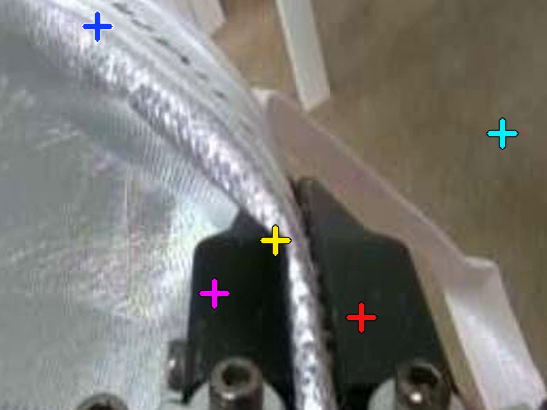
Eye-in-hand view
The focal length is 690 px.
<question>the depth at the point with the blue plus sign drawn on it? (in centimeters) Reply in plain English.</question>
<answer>About 14.8 cm from the camera.</answer>
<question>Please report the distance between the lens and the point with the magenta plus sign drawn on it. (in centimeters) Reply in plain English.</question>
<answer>11.2 cm or so.</answer>
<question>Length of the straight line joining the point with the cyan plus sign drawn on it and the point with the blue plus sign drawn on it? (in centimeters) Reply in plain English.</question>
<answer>I get 94.1 cm.</answer>
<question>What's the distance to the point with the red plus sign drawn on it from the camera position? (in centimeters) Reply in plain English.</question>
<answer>The camera is 11.0 cm from the point with the red plus sign drawn on it.</answer>
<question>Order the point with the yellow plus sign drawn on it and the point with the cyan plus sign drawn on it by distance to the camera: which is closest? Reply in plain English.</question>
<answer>Going with the point with the yellow plus sign drawn on it.</answer>
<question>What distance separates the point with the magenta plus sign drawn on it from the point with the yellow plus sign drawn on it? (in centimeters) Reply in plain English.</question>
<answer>They're about 1.5 cm apart.</answer>
